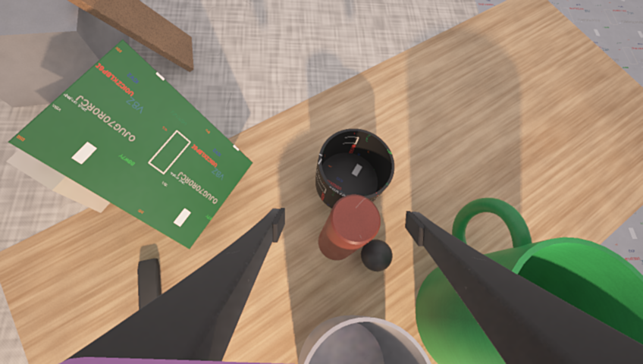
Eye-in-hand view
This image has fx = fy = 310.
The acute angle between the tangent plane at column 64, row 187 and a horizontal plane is 90°.
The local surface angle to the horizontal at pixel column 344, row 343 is 0°.
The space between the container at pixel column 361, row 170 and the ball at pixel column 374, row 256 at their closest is 27 millimetres.
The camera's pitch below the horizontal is 69°.
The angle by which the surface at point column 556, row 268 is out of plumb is 0°.
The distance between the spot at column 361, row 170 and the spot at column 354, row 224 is 106 millimetres.
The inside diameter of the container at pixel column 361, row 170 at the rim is 55 millimetres.
